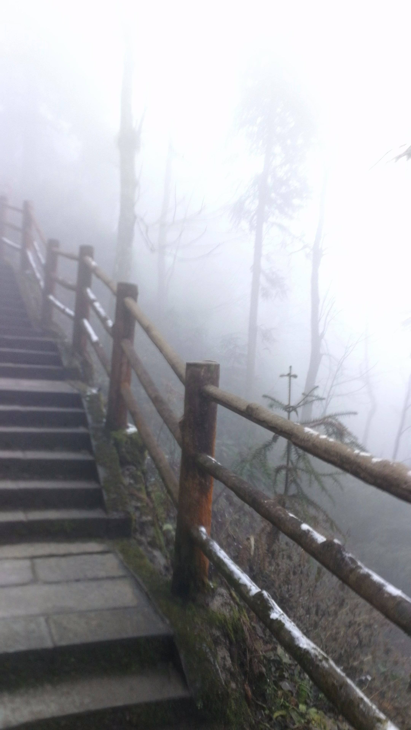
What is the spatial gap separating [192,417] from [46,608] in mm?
1055

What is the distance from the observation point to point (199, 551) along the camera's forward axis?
2.67m

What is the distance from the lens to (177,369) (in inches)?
117

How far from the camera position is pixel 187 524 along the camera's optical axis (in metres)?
2.67

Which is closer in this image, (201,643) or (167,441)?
(201,643)

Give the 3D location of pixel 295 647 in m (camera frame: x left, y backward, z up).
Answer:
(-0.27, -1.74, -0.83)

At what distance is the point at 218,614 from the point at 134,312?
2.12 m

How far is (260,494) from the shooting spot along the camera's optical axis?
2078mm

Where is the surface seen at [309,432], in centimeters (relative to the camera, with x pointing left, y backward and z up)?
(-31, -178, -20)

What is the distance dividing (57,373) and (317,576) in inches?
128

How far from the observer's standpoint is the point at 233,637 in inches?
97.5

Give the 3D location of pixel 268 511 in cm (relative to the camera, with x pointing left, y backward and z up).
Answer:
(-21, -195, -49)

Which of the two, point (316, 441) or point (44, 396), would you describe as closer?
point (316, 441)

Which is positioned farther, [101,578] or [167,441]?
[167,441]

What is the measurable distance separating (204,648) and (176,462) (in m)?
5.46

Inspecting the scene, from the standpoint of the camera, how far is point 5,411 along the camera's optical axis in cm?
427

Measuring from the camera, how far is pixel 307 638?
5.81 feet

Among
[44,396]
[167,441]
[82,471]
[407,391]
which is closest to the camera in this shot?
[82,471]

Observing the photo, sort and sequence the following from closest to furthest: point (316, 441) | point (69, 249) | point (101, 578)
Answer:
point (316, 441), point (101, 578), point (69, 249)

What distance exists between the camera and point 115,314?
187 inches

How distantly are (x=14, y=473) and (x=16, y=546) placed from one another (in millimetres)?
651

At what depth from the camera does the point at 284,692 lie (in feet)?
8.24

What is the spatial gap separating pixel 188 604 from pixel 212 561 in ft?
1.46
